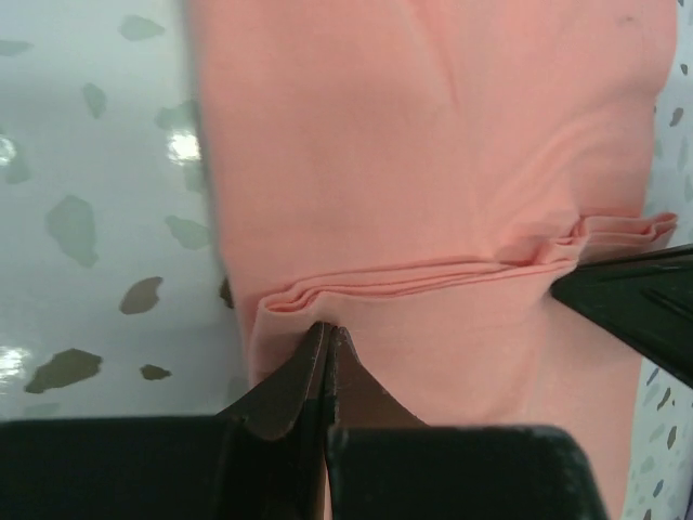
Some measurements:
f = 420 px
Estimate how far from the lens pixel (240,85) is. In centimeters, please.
It's roughly 12.1 centimeters from the lens.
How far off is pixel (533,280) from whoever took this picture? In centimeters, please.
18.3 centimeters or so.
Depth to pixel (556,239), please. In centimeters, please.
Maybe 19.1 centimeters.
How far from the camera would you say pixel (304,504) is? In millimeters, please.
About 64 millimeters from the camera.
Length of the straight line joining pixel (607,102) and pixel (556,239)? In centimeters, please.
approx 7.0 centimeters
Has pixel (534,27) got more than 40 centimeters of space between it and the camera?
No.
